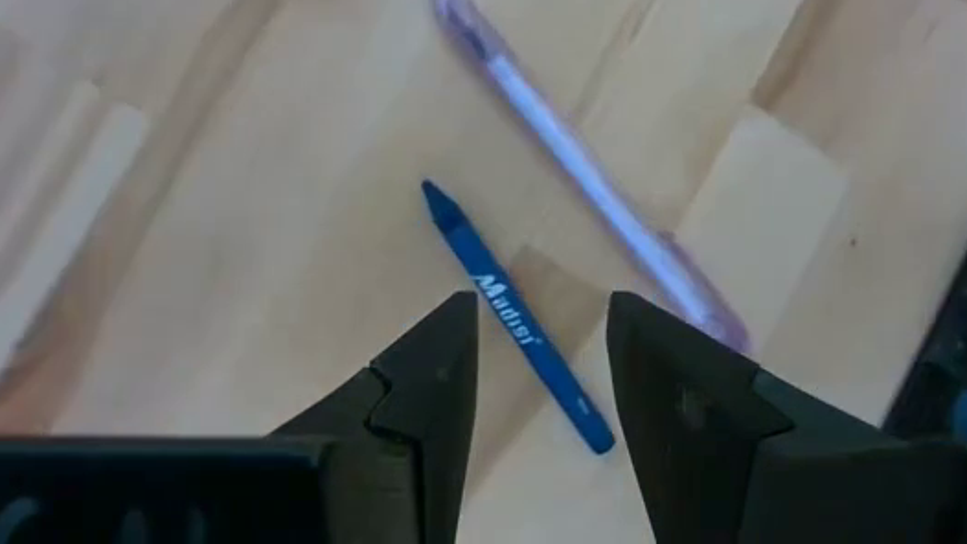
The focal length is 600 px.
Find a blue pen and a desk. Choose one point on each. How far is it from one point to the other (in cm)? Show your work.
Blue pen: pixel (513, 315), depth: about 15.9 cm
Desk: pixel (146, 158), depth: about 14.2 cm
Gap in the image plane: about 9.8 cm
Depth gap = 15.9 - 14.2 = 1.7 cm
Distance = sqrt(gap in the image plane^2 + depth gap^2) = sqrt(9.8^2 + 1.7^2) = 9.9 cm
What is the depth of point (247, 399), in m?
0.150
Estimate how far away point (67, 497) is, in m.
0.034
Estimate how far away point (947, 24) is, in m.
0.193
